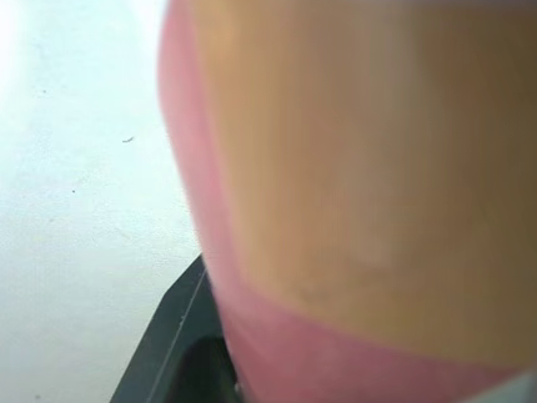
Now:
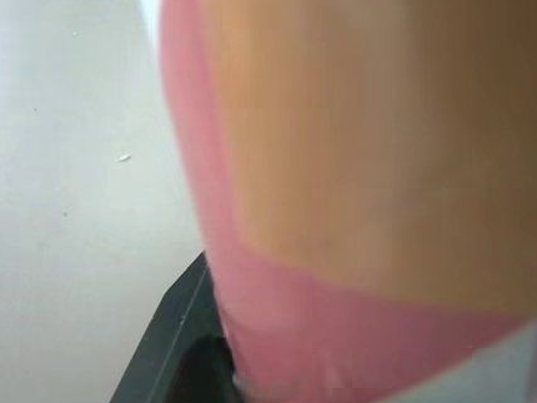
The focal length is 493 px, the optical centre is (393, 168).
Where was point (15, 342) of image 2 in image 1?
[16, 326]
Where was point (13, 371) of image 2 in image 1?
[13, 354]
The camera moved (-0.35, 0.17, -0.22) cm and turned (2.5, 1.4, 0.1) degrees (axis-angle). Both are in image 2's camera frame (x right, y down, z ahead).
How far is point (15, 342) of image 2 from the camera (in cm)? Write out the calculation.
Match in image 1: (16, 326)
Lens distortion: too large to triangulate
Estimated depth: about 10.4 cm
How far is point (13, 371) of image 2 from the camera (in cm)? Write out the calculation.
Match in image 1: (13, 354)
Lens distortion: too large to triangulate
Estimated depth: about 10.1 cm
